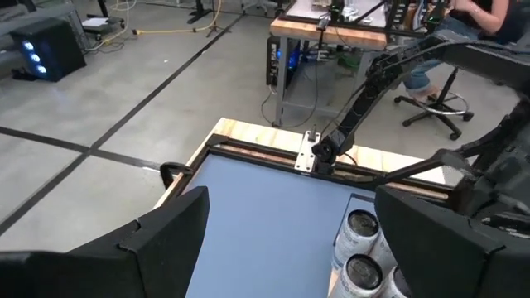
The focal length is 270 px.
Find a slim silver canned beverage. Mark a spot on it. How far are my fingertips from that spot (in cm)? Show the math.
Where the fingertips would meet: at (292, 197), depth ≈ 11.0 cm
Slim silver canned beverage: at (359, 228), depth ≈ 45.0 cm
Forward = object depth - fingertip depth = 45.0 - 11.0 = 34.0 cm
Right of the fingertips ≈ 14.5 cm
Down from the fingertips ≈ 11.1 cm
Distance = √(forward² + right² + down²) = √(34.0² + 14.5² + 11.1²) = 38.6 cm
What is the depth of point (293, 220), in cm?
69.3
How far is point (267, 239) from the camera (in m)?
0.65
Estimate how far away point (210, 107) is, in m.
2.52
